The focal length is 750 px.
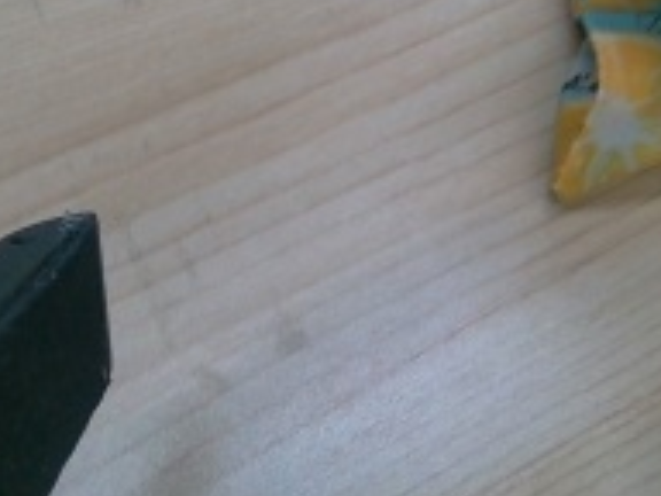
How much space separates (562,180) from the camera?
0.484ft

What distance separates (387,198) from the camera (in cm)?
15.5

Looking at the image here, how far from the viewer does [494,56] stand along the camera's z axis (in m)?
0.172

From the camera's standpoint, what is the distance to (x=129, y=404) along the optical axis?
0.450 feet

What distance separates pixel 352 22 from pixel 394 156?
3.9 cm

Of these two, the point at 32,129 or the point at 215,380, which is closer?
the point at 215,380

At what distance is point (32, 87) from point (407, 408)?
109 mm

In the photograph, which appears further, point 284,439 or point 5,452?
point 284,439

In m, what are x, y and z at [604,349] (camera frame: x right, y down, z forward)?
(0.051, 0.019, 0.142)

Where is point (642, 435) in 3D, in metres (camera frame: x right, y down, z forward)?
(0.056, 0.033, 0.136)

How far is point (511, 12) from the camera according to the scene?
17.8cm

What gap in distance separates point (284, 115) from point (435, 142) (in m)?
0.034

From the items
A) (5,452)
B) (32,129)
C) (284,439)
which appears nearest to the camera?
(5,452)

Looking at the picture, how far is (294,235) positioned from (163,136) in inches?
1.49

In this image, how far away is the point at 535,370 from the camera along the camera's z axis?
0.140m

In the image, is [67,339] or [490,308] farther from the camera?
[490,308]

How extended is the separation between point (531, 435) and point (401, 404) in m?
0.024

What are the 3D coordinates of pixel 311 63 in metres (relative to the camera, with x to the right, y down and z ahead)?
(-0.004, -0.042, 0.170)

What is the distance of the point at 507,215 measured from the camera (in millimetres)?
154

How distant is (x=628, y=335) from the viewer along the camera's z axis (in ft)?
0.469

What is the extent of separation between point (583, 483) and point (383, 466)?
0.035 metres

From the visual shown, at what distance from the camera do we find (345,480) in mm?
132

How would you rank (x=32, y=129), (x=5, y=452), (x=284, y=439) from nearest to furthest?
(x=5, y=452)
(x=284, y=439)
(x=32, y=129)
